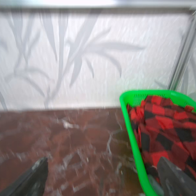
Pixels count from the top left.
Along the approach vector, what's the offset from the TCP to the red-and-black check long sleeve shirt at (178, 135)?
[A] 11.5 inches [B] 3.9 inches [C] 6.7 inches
C

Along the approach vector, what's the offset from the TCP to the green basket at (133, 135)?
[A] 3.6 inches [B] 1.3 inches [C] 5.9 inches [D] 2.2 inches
C

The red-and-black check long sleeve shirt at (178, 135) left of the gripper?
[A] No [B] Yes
A

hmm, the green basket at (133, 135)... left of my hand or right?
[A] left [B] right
B

